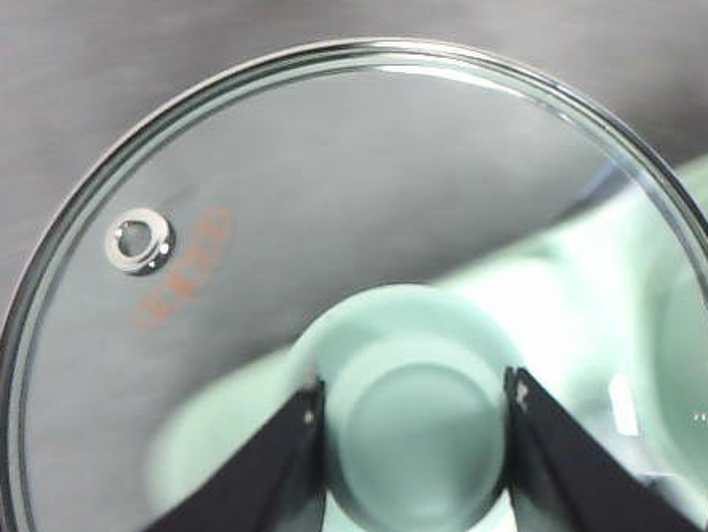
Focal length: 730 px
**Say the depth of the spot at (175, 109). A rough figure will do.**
0.15 m

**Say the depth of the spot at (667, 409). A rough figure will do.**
0.24 m

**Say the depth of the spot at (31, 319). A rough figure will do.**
0.15 m

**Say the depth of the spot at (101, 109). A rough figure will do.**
0.35 m

